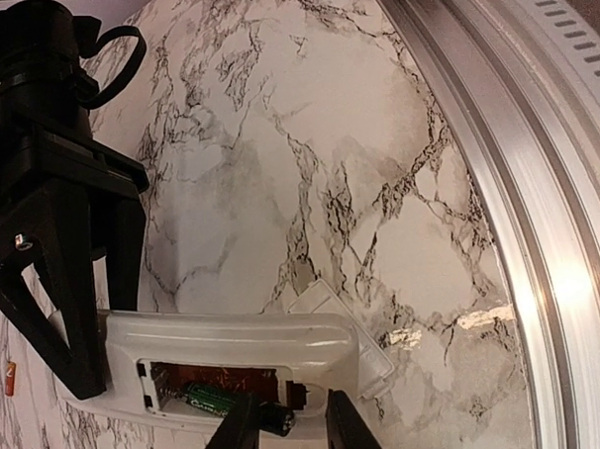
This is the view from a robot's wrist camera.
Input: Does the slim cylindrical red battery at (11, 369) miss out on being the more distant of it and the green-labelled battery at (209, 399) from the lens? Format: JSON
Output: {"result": "no"}
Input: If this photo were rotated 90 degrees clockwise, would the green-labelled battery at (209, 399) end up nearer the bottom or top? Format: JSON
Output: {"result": "top"}
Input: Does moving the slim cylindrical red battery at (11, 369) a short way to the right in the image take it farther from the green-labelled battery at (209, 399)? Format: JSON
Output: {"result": "no"}
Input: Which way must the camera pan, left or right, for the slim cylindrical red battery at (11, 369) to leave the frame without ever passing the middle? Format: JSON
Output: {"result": "right"}
